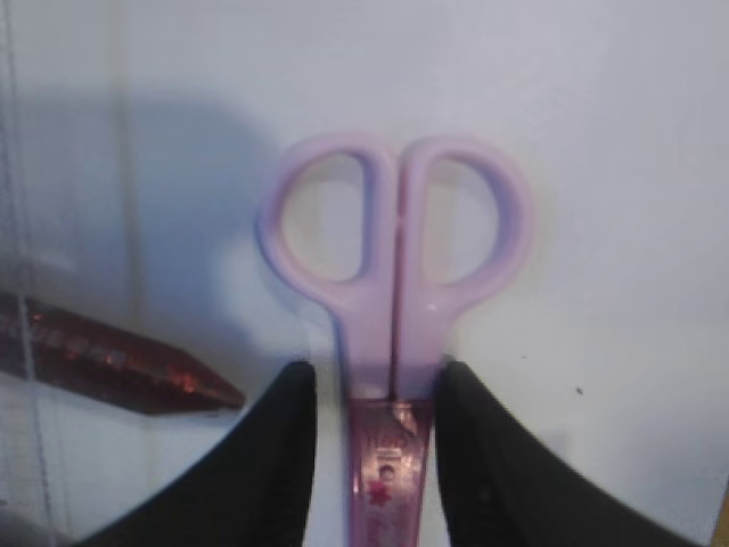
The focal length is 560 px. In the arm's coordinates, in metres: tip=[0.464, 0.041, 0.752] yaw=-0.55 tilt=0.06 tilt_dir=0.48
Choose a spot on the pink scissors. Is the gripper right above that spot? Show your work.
Pink scissors: at (393, 262)
Going straight down, the gripper lands at: (375, 402)
Gap right in the picture ≈ 0.003 m
Gap up in the picture ≈ 0.035 m
Picture right, in the arm's axes = (cos(yaw), sin(yaw)) = (cos(-0.55), sin(-0.55)) = (0.853, -0.523)
Picture up, in the arm's axes = (-sin(yaw), cos(yaw)) = (0.523, 0.853)
Move = gap right × picture right + gap up × picture up = 0.003 × (0.853, -0.523) + 0.035 × (0.523, 0.853) = (0.021, 0.028) m
Goal = tip + move = (0.464, 0.041) + (0.021, 0.028) = (0.485, 0.069) m
Length of the move = √(0.021² + 0.028²) = 0.035 m
Lined up (within 0.02 m)? 0.035 ≥ 0.02, so no
